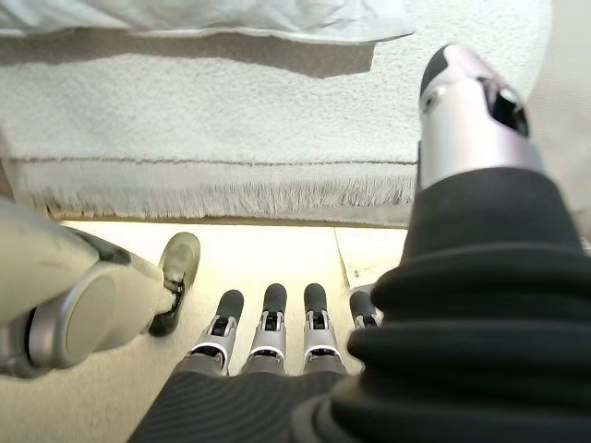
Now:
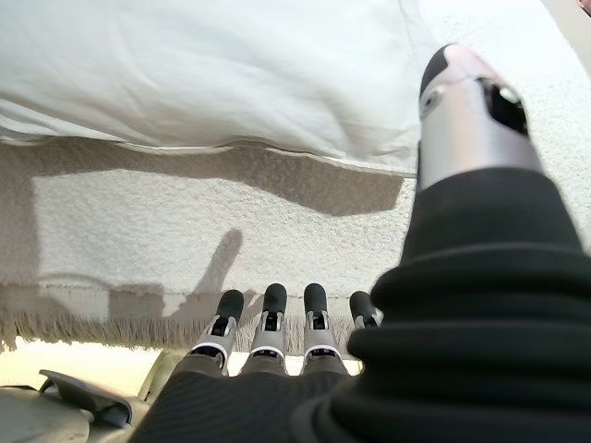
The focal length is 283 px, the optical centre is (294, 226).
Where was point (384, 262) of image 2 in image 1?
[340, 129]
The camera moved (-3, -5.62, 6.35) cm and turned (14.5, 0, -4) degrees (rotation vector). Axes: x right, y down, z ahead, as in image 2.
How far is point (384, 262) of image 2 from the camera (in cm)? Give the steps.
Match in image 1: (340, 129)
Lens distortion: small
With the camera's turn undone = (340, 129) rotated by (-14.5, 0, 4) degrees = (342, 207)
Shift in y = 207 - 262 = -55 px
Pixels from centre = 207 - 226 = -19 px
Depth = (focal length * move down - pixels from centre * move ahead) / shift = (283 * (-5.62) - (-19) * 6.35) / (-55) = (-1590.46 - (-120.65)) / (-55) = -1469.81 / (-55) = 26.7 cm
